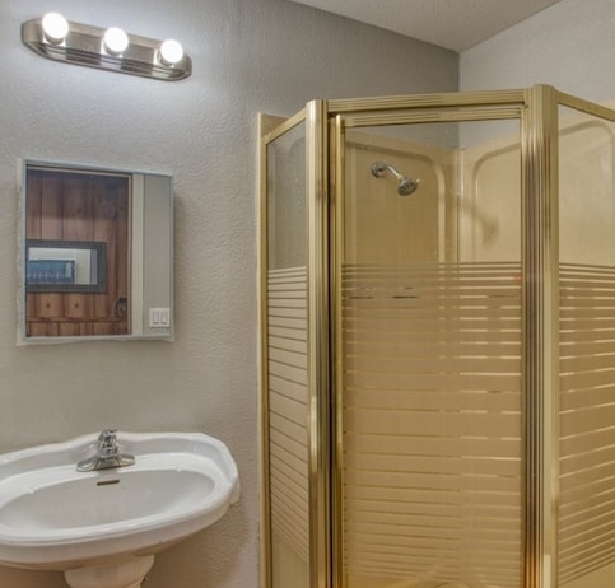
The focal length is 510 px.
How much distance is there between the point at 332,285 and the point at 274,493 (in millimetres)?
820

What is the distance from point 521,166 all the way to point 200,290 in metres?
1.09

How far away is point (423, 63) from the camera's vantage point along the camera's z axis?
2232mm

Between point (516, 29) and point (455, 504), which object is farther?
point (516, 29)

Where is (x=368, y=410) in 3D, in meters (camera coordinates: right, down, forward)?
(0.19, 0.35, 1.54)

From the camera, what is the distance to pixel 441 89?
2286 mm

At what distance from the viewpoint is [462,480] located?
4.84ft

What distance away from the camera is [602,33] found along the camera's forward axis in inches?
68.8

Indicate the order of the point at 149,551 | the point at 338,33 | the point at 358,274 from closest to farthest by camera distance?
the point at 149,551 < the point at 358,274 < the point at 338,33

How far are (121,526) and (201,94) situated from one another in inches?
53.6

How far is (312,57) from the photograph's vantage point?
1969mm

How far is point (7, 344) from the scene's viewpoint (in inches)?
58.8

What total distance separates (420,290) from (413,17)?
1.23 meters

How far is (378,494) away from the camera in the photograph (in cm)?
153

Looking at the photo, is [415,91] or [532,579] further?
[415,91]

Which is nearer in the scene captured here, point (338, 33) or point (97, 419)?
point (97, 419)

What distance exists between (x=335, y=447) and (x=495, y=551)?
0.55 meters

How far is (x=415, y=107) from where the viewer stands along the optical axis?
1.48 m

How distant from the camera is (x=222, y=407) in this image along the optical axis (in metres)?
1.79

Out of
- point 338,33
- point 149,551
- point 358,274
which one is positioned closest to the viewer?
point 149,551

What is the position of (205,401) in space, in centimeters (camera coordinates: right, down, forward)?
(-35, 37, 176)

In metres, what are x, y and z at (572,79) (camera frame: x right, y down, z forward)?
(0.98, -0.79, 1.85)

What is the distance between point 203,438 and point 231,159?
0.97 metres
